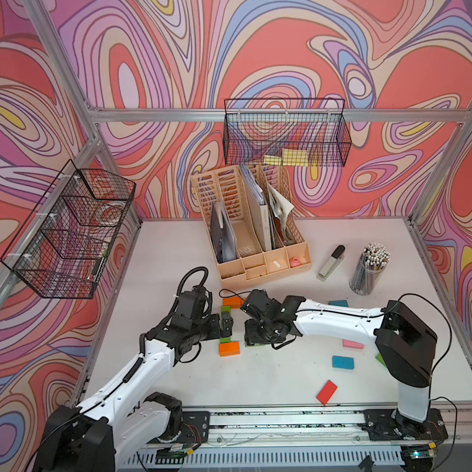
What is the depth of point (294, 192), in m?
1.181
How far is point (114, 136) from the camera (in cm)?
97.8
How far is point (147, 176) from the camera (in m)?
1.102
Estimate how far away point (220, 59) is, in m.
0.825
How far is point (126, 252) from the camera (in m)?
1.173
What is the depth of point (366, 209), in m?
1.253
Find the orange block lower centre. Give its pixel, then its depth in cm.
(230, 349), 87.8 cm
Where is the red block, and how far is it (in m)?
(328, 390), 0.808 m
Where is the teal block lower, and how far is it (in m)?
(346, 363), 0.851 m
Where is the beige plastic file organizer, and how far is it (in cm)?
(255, 232), 105.8 cm
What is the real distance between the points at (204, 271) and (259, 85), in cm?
58.2
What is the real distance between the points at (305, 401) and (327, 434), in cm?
9.3
